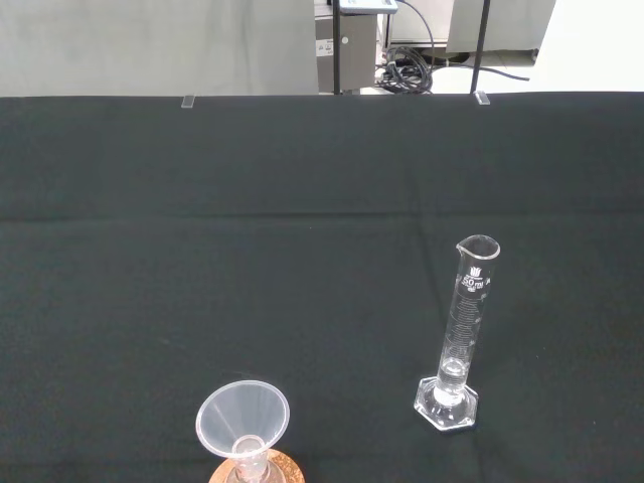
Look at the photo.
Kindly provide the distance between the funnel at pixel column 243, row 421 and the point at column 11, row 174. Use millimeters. I'd say 617 millimetres.
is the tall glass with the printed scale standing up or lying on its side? it's standing upright.
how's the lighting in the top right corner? very bright and washed out
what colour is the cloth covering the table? black, or very dark grey
